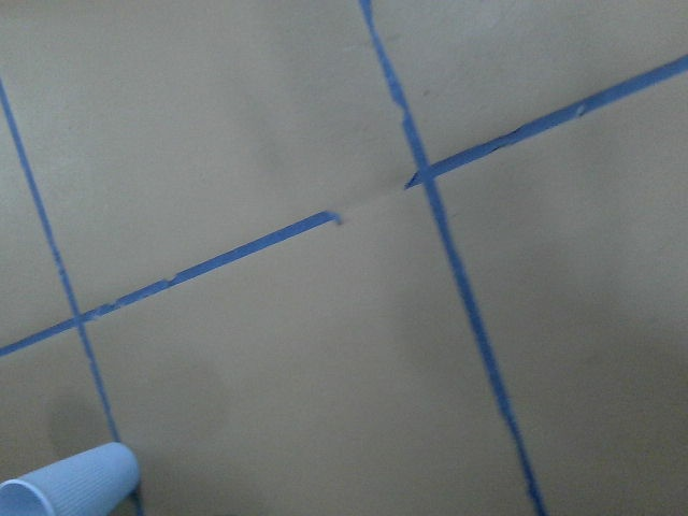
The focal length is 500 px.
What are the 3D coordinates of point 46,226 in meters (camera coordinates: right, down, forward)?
(-0.320, -0.032, 0.532)

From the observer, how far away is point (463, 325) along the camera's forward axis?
0.389 m

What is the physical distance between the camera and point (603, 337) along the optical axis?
35.5 centimetres

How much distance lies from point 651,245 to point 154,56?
44.6 centimetres

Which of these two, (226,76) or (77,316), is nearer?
(226,76)

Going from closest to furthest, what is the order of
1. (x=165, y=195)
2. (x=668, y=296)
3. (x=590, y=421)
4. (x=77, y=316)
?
(x=668, y=296)
(x=590, y=421)
(x=165, y=195)
(x=77, y=316)

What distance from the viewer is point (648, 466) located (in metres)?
0.352

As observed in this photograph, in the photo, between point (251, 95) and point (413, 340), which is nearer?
point (413, 340)

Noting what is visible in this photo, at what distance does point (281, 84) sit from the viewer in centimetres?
42.3

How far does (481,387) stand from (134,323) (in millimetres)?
340

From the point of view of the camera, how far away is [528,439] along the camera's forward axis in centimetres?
37.9

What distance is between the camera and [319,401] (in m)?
0.438

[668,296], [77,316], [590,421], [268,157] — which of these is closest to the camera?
[668,296]

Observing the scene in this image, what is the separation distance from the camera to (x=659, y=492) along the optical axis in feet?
1.153

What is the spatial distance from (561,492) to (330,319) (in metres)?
0.222

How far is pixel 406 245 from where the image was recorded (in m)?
0.399

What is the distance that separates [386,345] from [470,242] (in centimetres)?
10.9

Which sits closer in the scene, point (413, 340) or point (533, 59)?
point (533, 59)

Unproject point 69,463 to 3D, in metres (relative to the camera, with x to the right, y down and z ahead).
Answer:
(-0.260, 0.195, 0.466)

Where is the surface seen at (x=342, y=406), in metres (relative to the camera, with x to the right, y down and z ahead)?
(-0.003, 0.131, 0.431)

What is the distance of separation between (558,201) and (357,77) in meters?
0.182

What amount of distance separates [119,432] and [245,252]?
25.0 centimetres

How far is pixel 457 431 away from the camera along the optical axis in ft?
1.306
